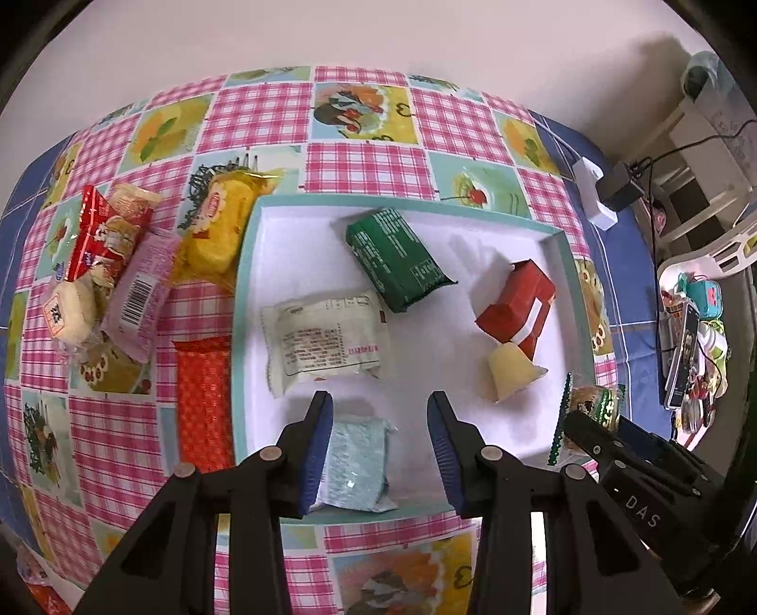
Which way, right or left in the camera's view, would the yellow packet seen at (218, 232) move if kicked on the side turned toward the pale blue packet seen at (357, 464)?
left
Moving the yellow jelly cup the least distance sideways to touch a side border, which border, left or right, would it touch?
right
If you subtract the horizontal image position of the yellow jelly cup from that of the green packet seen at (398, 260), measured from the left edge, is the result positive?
no
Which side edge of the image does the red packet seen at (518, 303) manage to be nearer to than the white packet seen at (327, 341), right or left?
right
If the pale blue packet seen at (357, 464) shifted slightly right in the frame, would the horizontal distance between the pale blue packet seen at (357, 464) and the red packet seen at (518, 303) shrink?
yes
